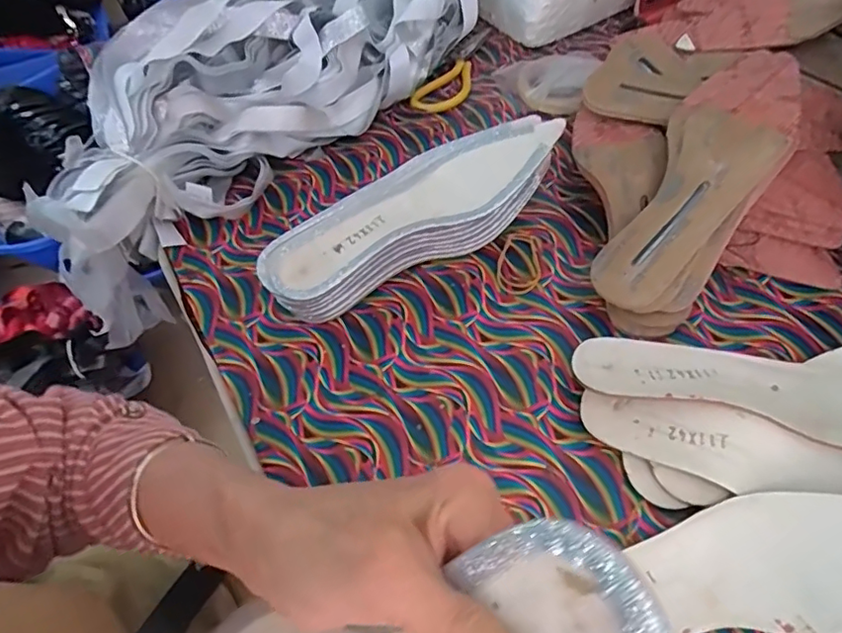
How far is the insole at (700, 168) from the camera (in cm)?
46.3
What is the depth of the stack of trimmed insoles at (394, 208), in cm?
48.7
